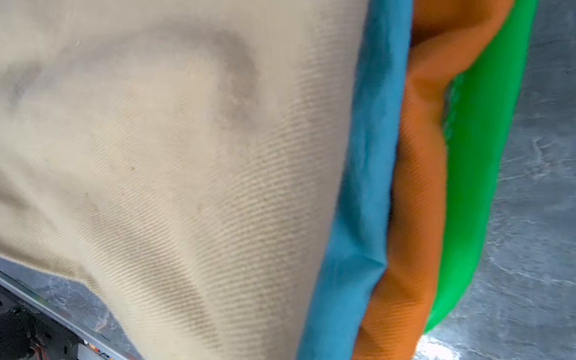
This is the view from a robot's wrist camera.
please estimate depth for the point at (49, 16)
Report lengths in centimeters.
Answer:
17.5 centimeters
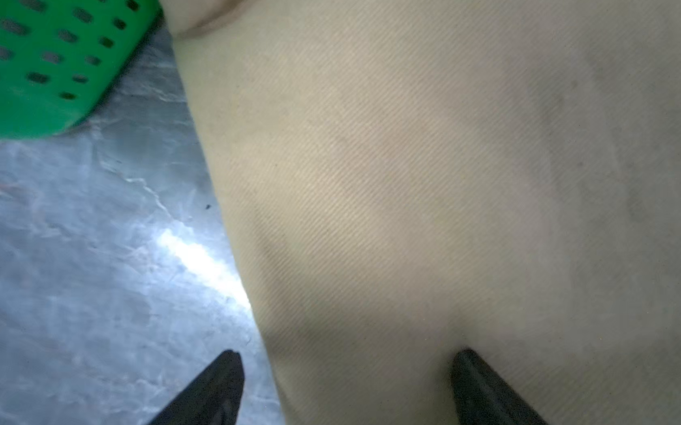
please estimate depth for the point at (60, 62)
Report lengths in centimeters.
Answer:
8.8 centimeters
